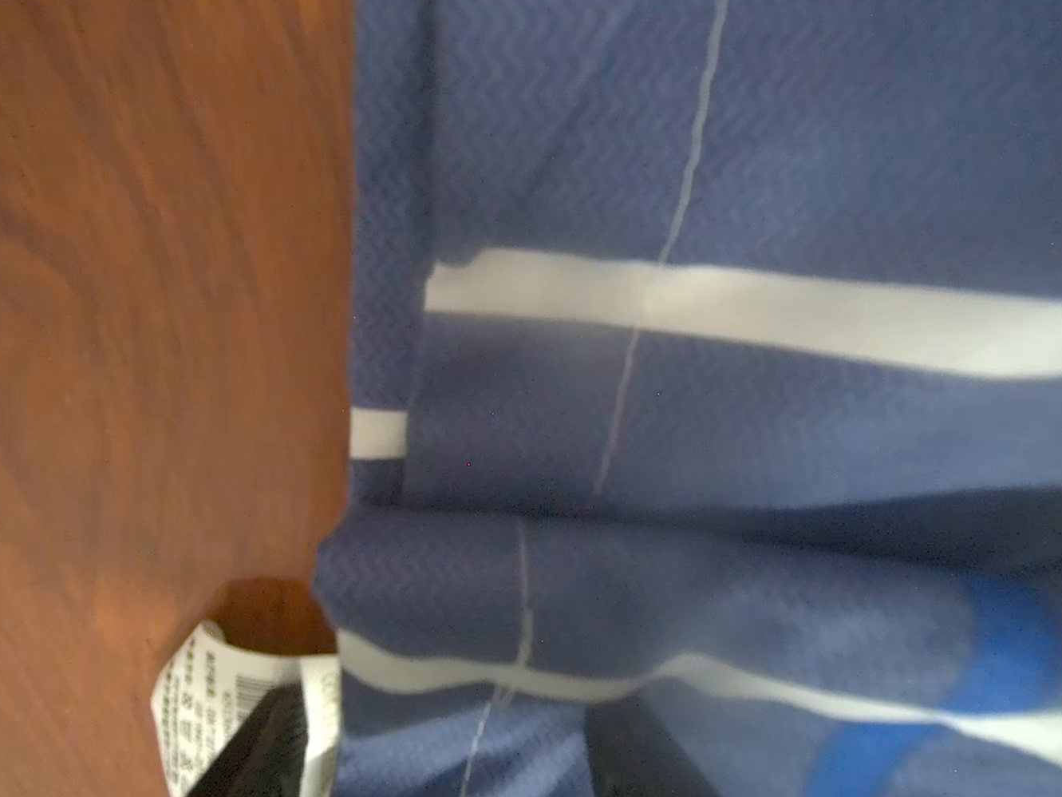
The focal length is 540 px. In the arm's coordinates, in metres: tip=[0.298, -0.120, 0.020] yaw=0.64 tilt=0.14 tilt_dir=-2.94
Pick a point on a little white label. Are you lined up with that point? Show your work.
Little white label: at (194, 726)
Where the gripper would land: (455, 688)
Gap right in the picture ≈ -0.057 m
Gap up in the picture ≈ -0.025 m
Picture right, in the arm's axes = (cos(yaw), sin(yaw)) = (cos(0.64), sin(0.64)) = (0.802, 0.597)
Picture up, in the arm's axes = (-sin(yaw), cos(yaw)) = (-0.597, 0.802)
Move = gap right × picture right + gap up × picture up = -0.057 × (0.802, 0.597) + (-0.025) × (-0.597, 0.802) = (-0.031, -0.054) m
Target = tip + move = (0.298, -0.120) + (-0.031, -0.054) = (0.267, -0.174) m
Distance to move = √((-0.031)² + (-0.054)²) = 0.062 m
Lined up (within 0.02 m)? 0.062 ≥ 0.02, so no
